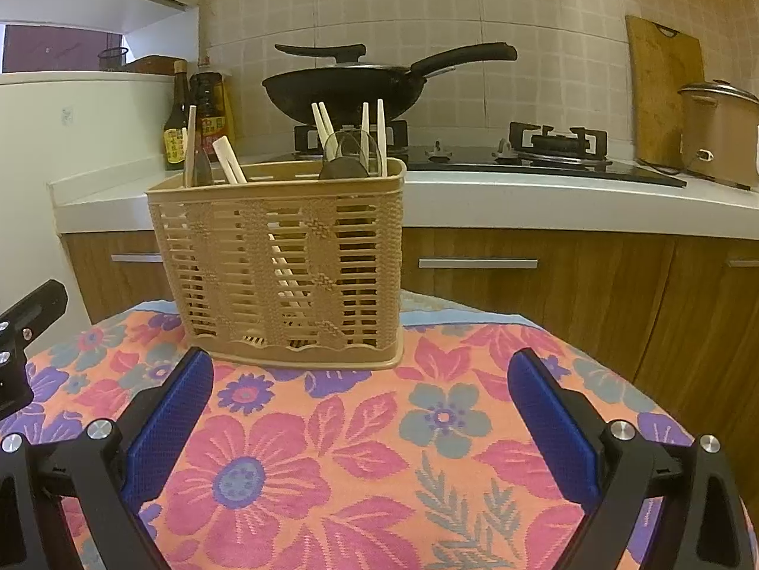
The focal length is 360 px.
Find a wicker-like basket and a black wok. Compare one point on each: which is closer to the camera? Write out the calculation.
Wicker-like basket: pixel (284, 268), depth ≈ 24.1 cm
Black wok: pixel (350, 83), depth ≈ 54.2 cm
Depths: 24.1 < 54.2
Answer: wicker-like basket
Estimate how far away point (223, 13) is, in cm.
86.7
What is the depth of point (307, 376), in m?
0.263
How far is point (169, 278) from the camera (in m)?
0.263
